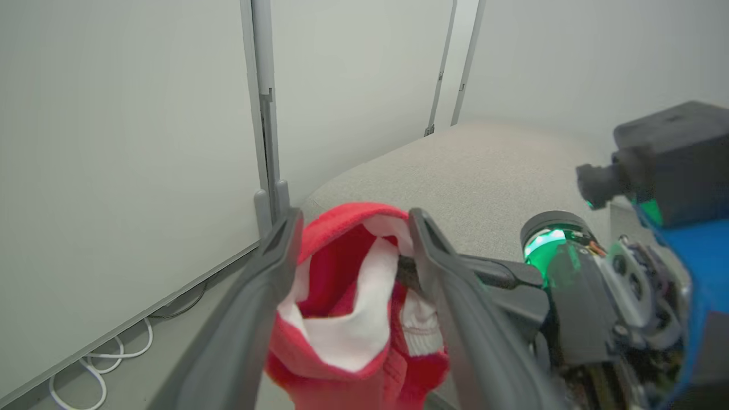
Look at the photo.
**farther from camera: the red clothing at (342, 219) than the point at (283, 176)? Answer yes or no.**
no

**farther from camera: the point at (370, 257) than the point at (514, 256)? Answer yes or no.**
no

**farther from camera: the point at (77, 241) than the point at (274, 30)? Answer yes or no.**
no

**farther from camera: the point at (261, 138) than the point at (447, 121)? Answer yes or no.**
no

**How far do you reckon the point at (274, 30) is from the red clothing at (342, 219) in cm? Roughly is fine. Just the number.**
69

